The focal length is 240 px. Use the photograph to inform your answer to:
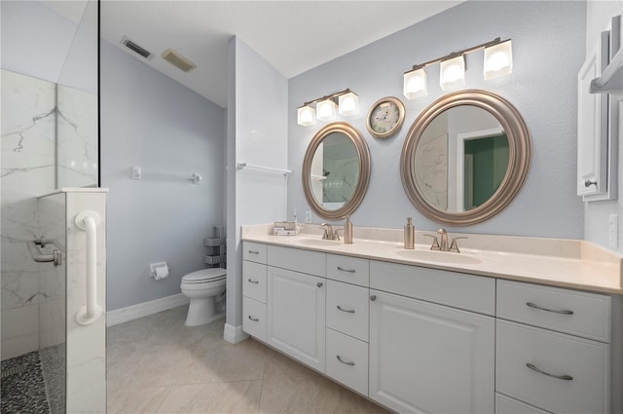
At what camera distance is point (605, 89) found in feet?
2.58

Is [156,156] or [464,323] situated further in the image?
[156,156]

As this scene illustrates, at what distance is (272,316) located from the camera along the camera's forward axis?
176cm

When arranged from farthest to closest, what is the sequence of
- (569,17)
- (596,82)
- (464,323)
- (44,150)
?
1. (44,150)
2. (569,17)
3. (464,323)
4. (596,82)

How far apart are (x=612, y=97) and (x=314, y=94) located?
191cm

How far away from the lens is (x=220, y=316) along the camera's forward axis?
2471 millimetres

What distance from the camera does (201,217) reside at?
3.00 meters

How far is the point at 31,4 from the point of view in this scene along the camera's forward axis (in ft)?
5.90

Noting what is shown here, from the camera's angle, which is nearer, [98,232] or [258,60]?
[98,232]

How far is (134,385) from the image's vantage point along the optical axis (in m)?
1.51

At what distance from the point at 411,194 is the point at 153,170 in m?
2.54

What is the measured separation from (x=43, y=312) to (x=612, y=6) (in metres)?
3.39

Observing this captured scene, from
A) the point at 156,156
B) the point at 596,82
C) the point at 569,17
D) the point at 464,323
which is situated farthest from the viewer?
the point at 156,156

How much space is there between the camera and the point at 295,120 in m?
2.47

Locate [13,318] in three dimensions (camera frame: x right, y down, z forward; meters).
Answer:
(-2.12, 0.79, 1.73)

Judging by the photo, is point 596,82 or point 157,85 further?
point 157,85

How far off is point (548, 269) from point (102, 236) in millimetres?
1865

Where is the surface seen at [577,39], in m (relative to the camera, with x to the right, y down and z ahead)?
(1.36, -0.85, 1.24)

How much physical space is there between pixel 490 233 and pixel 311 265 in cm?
110

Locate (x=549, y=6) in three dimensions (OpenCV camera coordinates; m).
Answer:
(1.28, -1.08, 1.31)

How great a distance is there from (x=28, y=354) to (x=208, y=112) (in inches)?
108

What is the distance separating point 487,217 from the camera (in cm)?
146

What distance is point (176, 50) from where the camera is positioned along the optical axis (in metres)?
2.24
